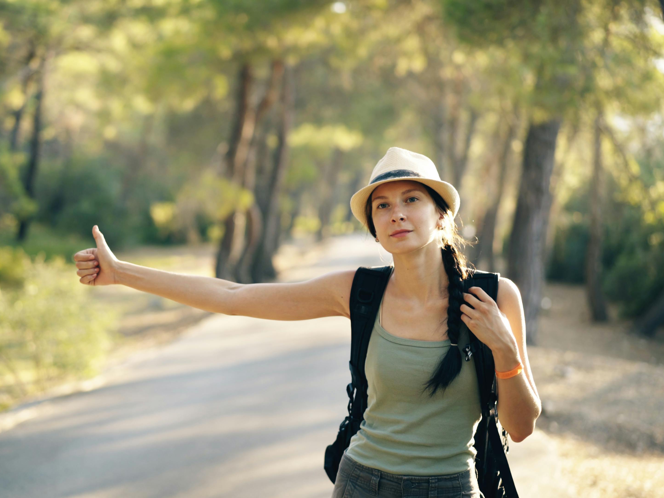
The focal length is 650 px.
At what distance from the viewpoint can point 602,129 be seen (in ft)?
37.7

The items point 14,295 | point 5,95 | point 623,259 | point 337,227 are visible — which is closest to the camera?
point 14,295

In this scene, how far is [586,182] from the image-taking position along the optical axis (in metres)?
22.3

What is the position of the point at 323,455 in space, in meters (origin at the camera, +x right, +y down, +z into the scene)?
(-0.07, 1.70, 5.37)

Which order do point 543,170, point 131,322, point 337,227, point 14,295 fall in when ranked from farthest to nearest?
point 337,227, point 131,322, point 543,170, point 14,295

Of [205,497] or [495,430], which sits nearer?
[495,430]

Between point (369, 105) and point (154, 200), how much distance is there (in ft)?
58.0

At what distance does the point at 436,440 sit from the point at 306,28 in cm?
1304

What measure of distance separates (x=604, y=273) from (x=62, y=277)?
64.0 ft

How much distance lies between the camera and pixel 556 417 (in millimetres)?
7395

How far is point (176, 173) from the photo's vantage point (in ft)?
114

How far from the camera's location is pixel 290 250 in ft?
121

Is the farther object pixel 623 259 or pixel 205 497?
pixel 623 259

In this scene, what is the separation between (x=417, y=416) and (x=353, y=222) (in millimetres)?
76610

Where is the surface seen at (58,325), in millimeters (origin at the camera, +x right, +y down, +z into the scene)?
(-3249, 911, 7586)

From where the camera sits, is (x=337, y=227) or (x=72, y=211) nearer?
(x=72, y=211)

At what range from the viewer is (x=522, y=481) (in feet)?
16.4

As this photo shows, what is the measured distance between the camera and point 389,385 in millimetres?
2243

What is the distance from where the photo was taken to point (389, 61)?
20.1 meters

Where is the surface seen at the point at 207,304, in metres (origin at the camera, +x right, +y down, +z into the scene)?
(-0.50, 0.22, 2.63)

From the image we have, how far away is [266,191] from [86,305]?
1387 centimetres

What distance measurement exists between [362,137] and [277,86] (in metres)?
8.12

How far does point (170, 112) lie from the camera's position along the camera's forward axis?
28572mm
